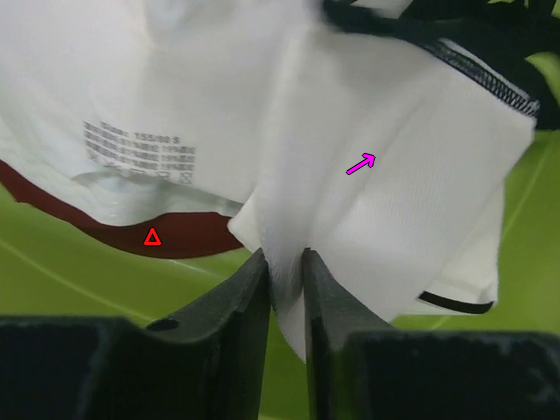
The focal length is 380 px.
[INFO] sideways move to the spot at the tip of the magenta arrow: right by 3.3 centimeters
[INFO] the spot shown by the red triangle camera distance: 19.5 centimeters
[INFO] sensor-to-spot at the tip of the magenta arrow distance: 15.0 centimeters
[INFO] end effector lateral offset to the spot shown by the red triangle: left by 7.2 centimeters
